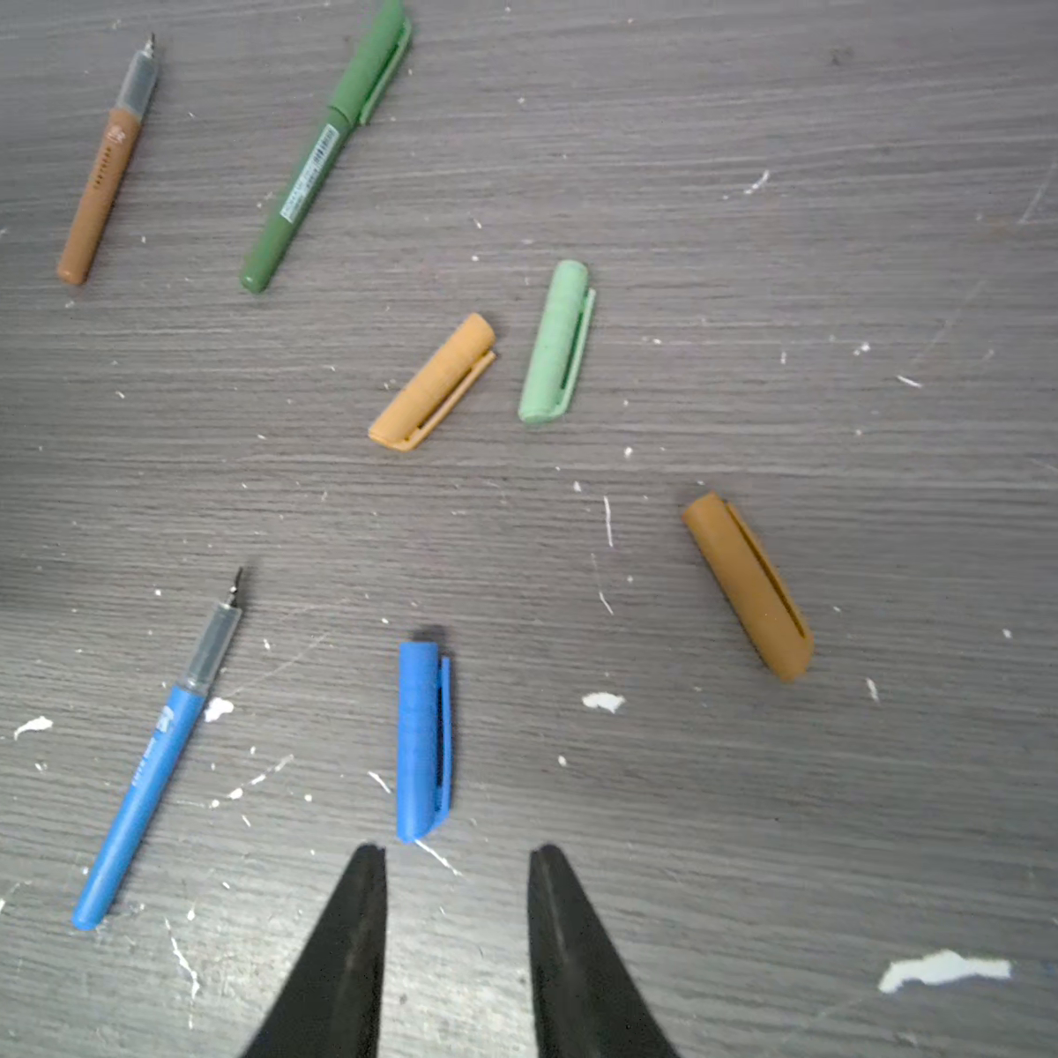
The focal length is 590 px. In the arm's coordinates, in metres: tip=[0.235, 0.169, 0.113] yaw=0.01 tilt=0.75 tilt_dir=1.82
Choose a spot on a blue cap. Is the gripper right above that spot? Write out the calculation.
Blue cap: at (424, 670)
Spot straight below the gripper: (521, 783)
Gap right in the picture ≈ -0.031 m
Gap up in the picture ≈ 0.033 m
Picture right, in the arm's axes = (cos(yaw), sin(yaw)) = (cos(0.01), sin(0.01)) = (1.000, 0.010)
Picture up, in the arm's axes = (-sin(yaw), cos(yaw)) = (-0.010, 1.000)
Move = gap right × picture right + gap up × picture up = -0.031 × (1.000, 0.010) + 0.033 × (-0.010, 1.000) = (-0.031, 0.033) m
Goal = tip + move = (0.235, 0.169) + (-0.031, 0.033) = (0.204, 0.202) m
Distance to move = √((-0.031)² + 0.033²) = 0.045 m
Lined up (within 0.02 m)? 0.045 ≥ 0.02, so no
